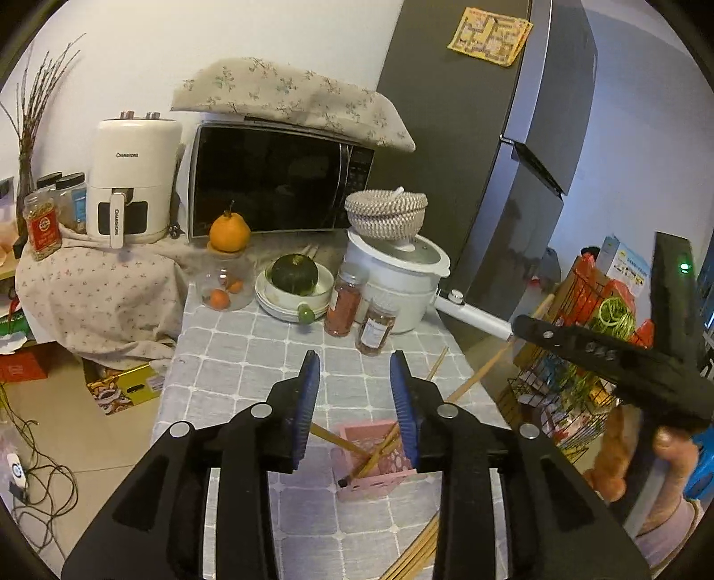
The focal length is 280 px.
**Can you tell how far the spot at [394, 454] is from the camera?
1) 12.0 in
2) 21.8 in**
1

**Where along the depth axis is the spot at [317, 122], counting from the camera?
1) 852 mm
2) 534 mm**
2

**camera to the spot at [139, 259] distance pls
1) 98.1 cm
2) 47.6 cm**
2

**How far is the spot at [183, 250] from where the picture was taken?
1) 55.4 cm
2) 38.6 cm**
1

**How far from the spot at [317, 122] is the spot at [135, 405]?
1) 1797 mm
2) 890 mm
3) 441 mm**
2

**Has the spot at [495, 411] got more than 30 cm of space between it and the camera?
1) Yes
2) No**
1

